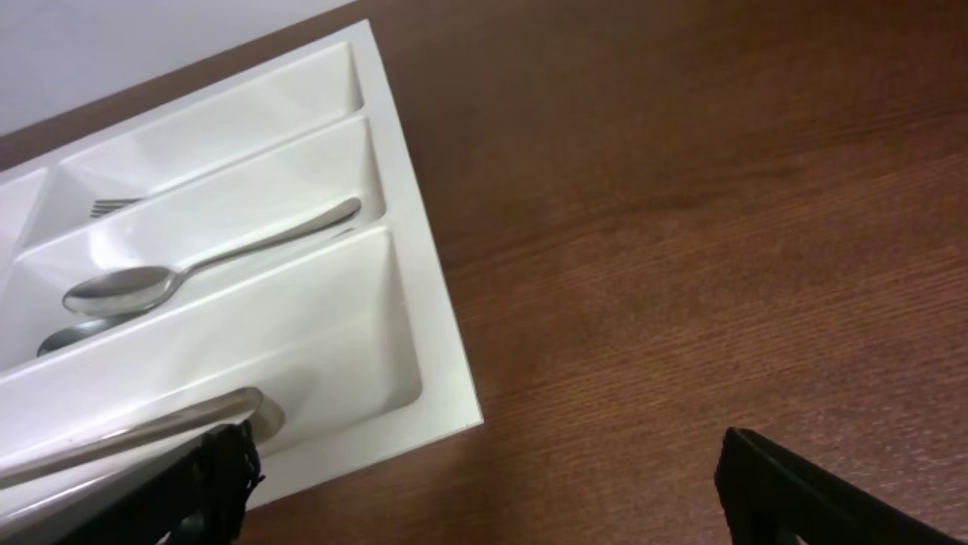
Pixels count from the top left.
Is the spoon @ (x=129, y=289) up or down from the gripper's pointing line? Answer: down
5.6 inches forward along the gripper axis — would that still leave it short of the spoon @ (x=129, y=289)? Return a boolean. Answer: True
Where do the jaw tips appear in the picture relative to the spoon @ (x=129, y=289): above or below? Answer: Below
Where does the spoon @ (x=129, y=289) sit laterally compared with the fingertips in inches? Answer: left 9
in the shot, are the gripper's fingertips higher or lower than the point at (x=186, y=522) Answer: Higher
